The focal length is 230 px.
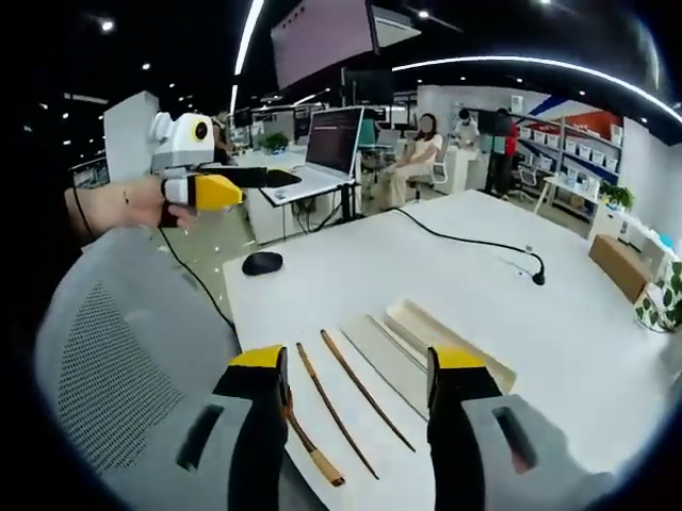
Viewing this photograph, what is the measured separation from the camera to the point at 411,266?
49.8 cm

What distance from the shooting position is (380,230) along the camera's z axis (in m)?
0.662

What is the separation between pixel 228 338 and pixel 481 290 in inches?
19.45

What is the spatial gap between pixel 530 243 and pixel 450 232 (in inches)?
11.83

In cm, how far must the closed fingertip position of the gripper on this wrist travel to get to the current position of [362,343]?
21.8

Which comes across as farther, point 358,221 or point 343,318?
point 358,221

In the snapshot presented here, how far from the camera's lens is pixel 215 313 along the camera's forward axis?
0.325 metres

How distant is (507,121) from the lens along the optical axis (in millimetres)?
2857

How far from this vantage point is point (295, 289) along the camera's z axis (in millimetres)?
442

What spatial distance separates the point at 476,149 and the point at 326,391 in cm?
461.5

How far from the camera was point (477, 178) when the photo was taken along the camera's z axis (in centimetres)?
369.8

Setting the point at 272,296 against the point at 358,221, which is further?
the point at 358,221

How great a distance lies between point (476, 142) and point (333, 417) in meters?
4.772

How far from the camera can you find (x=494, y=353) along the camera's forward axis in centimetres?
28.1

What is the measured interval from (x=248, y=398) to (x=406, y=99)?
6642mm

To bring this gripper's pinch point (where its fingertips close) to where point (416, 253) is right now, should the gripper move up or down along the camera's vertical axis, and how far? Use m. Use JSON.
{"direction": "up", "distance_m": 0.043}

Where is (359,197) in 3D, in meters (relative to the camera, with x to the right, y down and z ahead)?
(0.072, -0.574, 2.482)

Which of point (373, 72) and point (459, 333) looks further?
point (373, 72)

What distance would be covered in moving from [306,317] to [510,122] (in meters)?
4.542

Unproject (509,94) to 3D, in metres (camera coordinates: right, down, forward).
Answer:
(3.992, -3.947, 3.650)

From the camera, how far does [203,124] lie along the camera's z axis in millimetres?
193

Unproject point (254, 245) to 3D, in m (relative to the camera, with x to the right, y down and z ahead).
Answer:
(-1.022, -0.034, 2.170)

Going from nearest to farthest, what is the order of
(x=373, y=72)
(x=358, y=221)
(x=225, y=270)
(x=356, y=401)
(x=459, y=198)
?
1. (x=356, y=401)
2. (x=225, y=270)
3. (x=358, y=221)
4. (x=459, y=198)
5. (x=373, y=72)

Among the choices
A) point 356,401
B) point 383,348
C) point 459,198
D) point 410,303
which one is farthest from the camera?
point 459,198

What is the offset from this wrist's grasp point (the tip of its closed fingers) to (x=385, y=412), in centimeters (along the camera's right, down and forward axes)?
(2.9, 15.2, 10.0)

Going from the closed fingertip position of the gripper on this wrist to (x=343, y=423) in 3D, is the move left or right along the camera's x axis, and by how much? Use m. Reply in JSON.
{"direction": "left", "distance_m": 0.023}

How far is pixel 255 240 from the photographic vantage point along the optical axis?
7.407 feet
